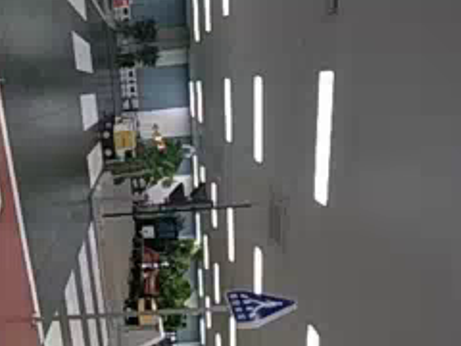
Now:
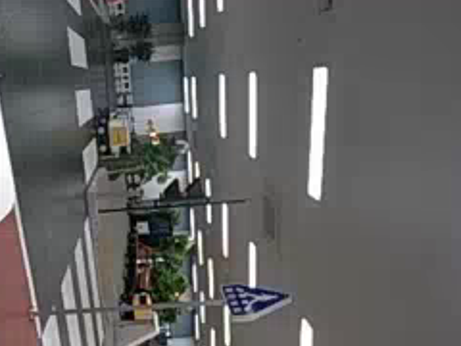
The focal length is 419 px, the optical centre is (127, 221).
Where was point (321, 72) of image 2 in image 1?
[327, 75]
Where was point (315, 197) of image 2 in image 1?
[322, 201]
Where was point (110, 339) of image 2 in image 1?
[114, 344]
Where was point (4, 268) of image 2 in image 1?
[6, 272]
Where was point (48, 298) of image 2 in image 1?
[51, 304]
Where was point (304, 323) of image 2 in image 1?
[310, 331]
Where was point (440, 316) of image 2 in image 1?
[450, 323]
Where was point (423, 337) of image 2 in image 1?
[432, 345]
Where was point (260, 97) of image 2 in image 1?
[265, 100]
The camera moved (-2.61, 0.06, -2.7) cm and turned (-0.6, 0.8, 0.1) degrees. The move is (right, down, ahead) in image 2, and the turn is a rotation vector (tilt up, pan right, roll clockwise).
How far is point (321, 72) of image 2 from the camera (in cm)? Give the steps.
Match in image 1: (327, 75)
Lens distortion: small
With the camera's turn undone = (327, 75) rotated by (0.6, -0.8, -0.1) degrees = (320, 71)
Disparity in x = 320 - 321 = -1 px, too small to triangulate
Estimated depth: about 383.7 cm
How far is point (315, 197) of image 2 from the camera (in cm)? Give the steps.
Match in image 1: (322, 201)
Lens distortion: small
With the camera's turn undone = (322, 201) rotated by (0.6, -0.8, -0.1) degrees = (315, 196)
Disparity in y = 196 - 197 = -1 px, too small to triangulate
Estimated depth: about 415.8 cm
